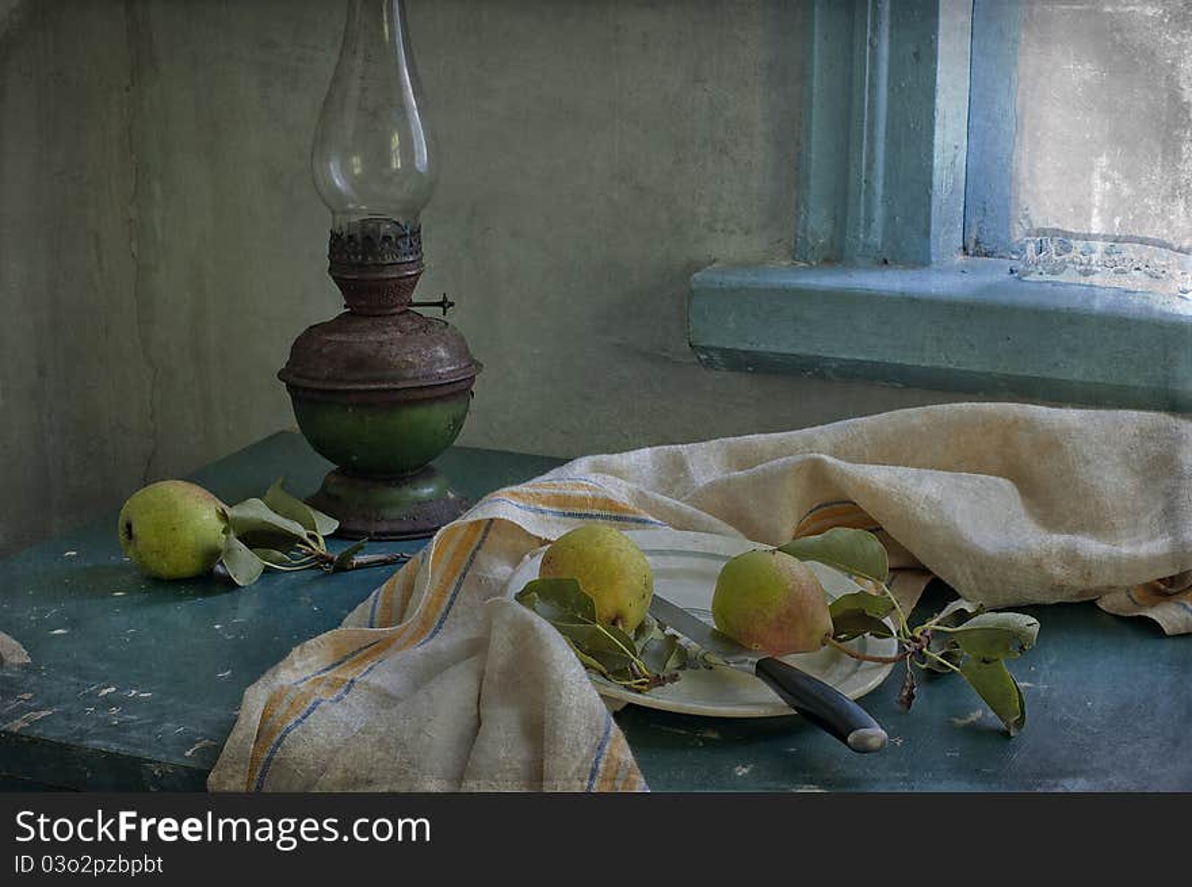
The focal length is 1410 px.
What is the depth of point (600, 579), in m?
0.723
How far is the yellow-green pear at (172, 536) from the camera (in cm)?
88.4
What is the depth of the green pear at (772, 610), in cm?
69.9
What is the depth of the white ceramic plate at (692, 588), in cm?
71.7
